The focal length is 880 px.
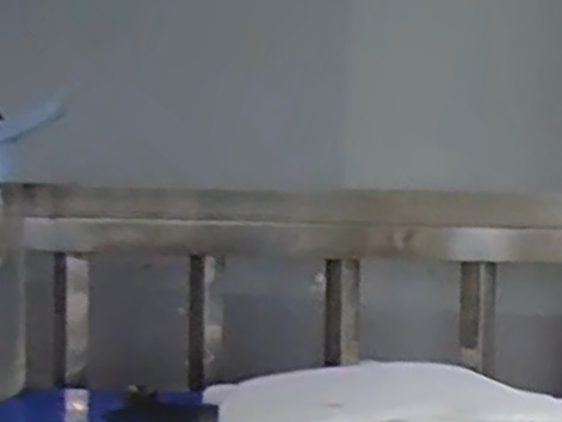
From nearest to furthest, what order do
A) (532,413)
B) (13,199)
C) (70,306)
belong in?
(532,413) → (13,199) → (70,306)

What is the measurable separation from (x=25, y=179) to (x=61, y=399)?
0.16m

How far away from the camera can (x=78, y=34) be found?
25.02 inches

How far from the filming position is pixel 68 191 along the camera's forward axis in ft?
2.15

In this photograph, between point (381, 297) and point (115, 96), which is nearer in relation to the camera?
point (115, 96)

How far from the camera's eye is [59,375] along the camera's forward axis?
638 millimetres

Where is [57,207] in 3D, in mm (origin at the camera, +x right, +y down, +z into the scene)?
(-163, -3, 651)

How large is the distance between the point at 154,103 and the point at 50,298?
0.17m

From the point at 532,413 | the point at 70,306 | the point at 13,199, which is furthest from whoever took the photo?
the point at 70,306

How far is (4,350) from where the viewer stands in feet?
1.98

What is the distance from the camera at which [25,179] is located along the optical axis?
24.78 inches

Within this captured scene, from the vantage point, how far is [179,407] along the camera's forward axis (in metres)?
0.62

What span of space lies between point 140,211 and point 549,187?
360 mm

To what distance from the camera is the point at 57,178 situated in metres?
0.66

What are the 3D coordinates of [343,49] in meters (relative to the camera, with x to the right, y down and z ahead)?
(0.056, -0.146, 0.800)

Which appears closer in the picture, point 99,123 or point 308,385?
point 308,385

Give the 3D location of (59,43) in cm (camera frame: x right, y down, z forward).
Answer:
(-15.7, -11.8, 63.0)

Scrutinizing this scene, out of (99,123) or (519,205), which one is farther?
(519,205)

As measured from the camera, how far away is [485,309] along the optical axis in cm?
65.4

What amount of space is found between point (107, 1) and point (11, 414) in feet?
1.00

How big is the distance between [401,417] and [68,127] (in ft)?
1.04

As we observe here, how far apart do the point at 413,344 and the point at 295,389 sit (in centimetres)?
28.3

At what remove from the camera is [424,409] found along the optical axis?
0.51 m
